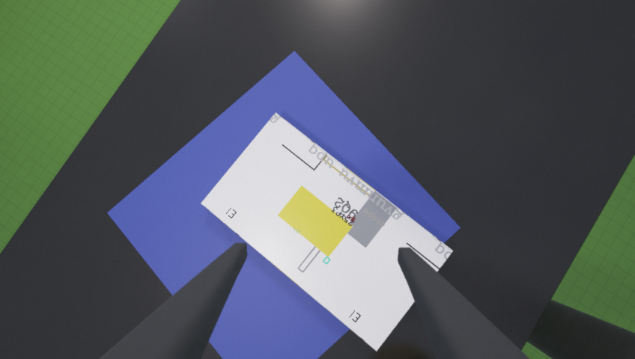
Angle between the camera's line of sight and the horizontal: 84 deg
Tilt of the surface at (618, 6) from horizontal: 0 deg
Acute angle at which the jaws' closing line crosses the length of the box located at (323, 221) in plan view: 37 deg
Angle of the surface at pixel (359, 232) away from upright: 90 deg
